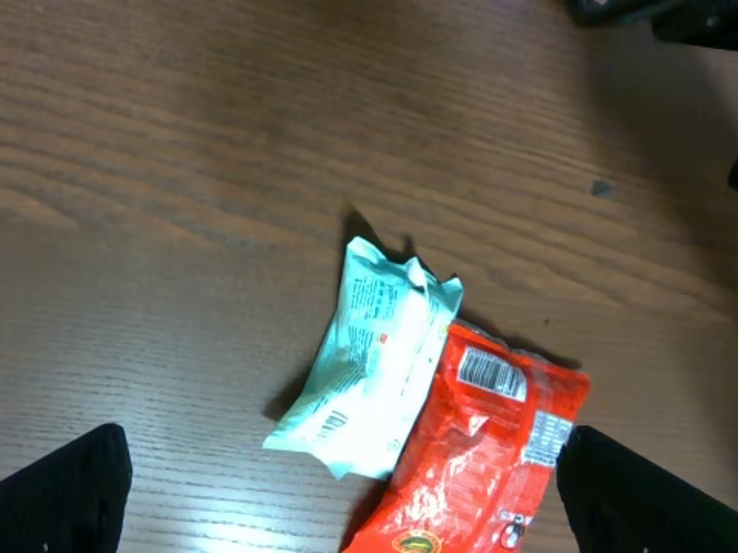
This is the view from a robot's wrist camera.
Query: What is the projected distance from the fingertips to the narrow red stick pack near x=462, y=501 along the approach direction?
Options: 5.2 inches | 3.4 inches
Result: 5.2 inches
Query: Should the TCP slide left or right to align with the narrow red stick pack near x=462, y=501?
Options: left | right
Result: right
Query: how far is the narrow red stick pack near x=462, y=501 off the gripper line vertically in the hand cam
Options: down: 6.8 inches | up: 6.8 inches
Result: down: 6.8 inches
